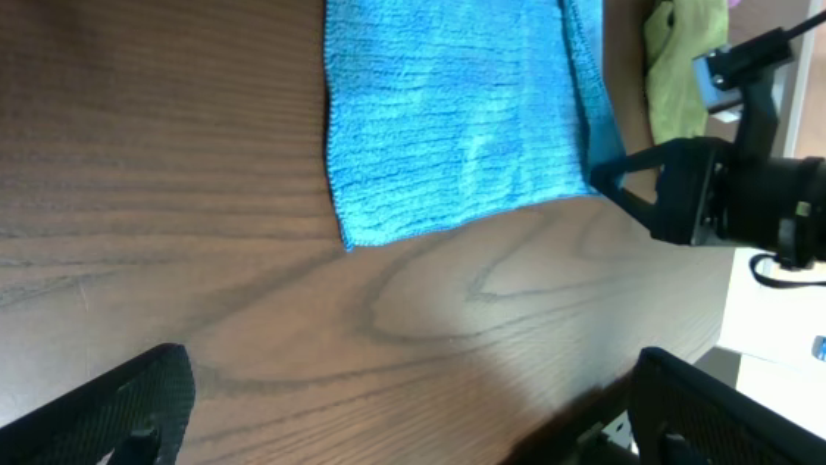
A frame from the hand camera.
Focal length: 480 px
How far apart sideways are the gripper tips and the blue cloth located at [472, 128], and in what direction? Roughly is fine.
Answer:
right 4 cm
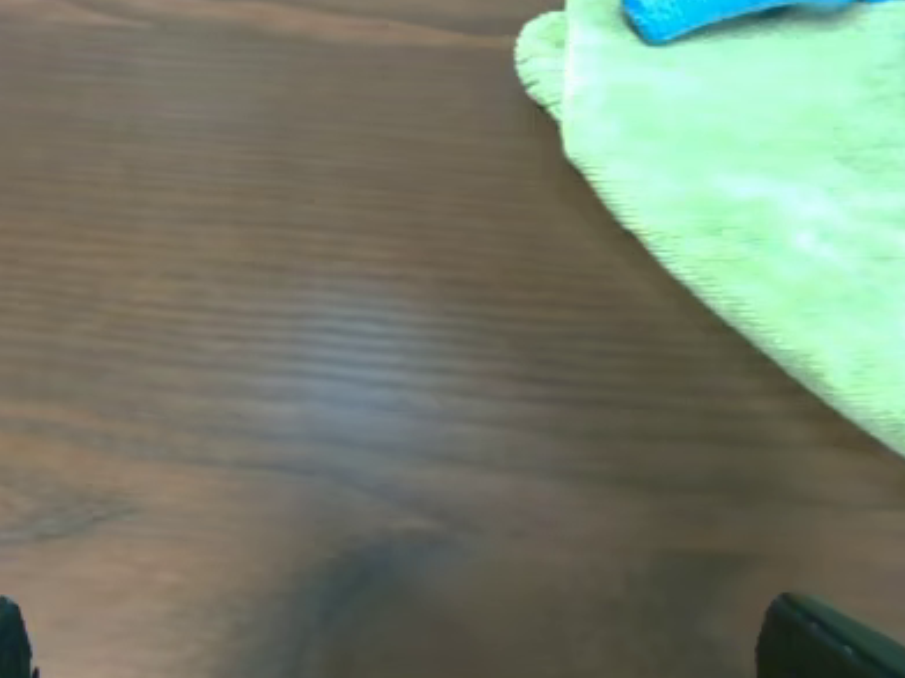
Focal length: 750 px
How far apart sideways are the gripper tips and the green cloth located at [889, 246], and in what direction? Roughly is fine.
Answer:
right 15 cm
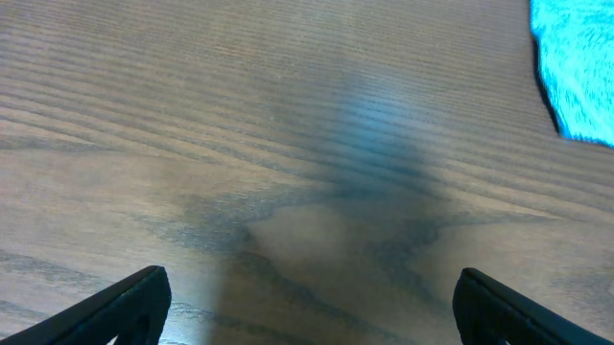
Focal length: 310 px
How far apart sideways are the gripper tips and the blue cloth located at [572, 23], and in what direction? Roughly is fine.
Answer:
right 20 cm
